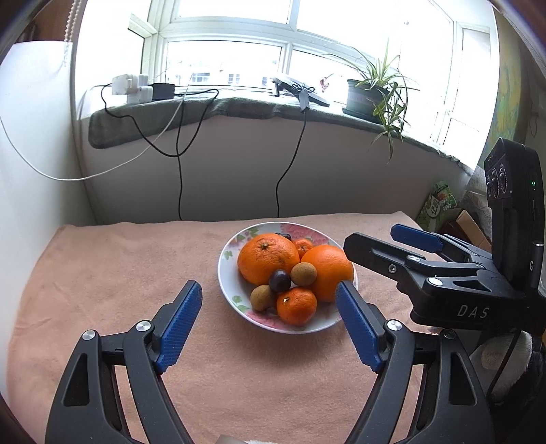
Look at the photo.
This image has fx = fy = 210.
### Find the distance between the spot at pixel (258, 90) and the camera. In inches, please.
39.0 in

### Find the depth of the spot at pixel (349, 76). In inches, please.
40.2 in

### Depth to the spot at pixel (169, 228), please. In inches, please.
12.6 in

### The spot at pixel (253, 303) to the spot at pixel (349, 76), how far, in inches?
56.4 in

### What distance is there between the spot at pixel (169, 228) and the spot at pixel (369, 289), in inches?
13.0 in

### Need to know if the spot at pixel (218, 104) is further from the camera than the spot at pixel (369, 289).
Yes

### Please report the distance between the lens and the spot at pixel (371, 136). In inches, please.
18.9 in

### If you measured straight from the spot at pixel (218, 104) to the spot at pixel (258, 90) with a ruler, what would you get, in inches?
32.4 in

